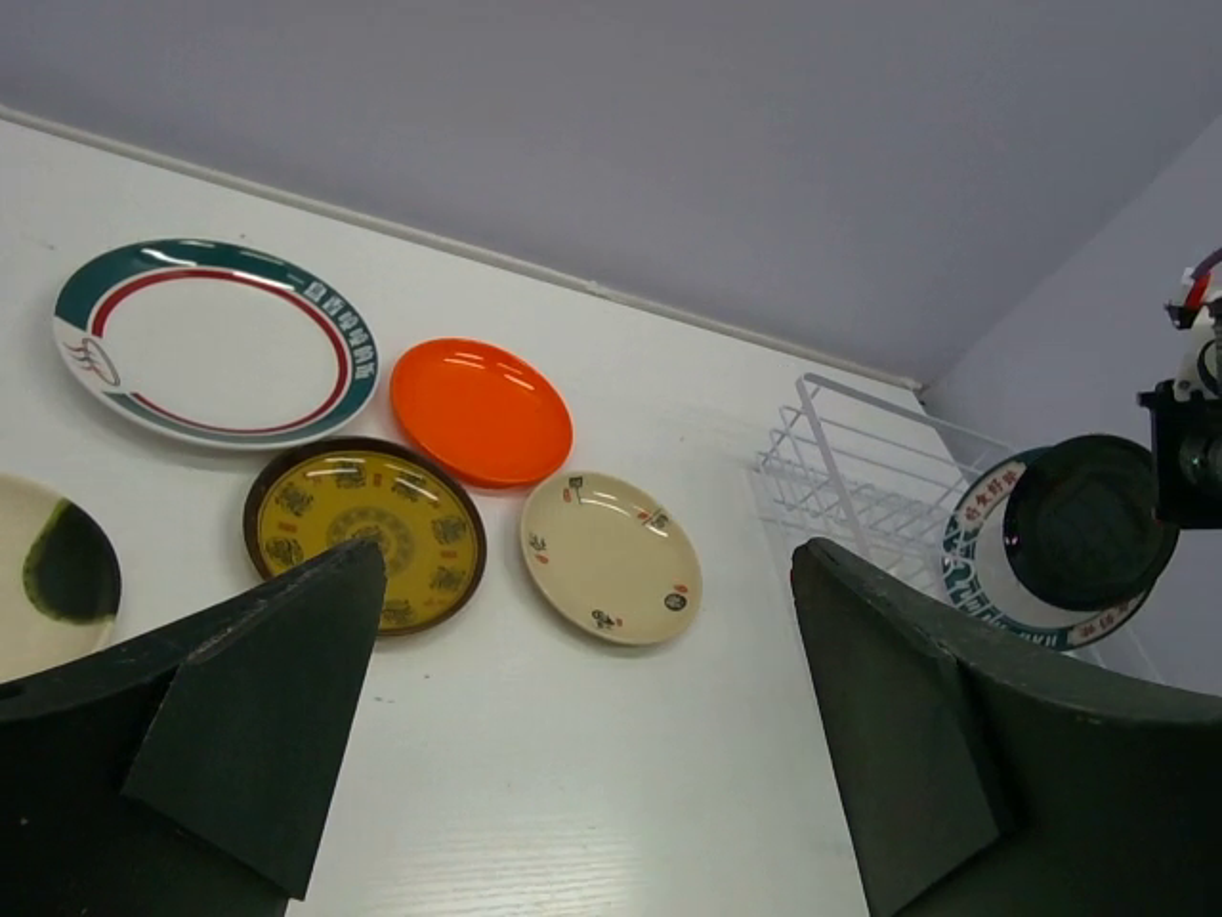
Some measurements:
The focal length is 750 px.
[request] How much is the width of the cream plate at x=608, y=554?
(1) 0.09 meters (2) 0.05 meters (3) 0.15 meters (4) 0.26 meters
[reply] 3
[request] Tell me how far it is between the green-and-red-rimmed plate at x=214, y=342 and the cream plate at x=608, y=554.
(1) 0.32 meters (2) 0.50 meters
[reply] 1
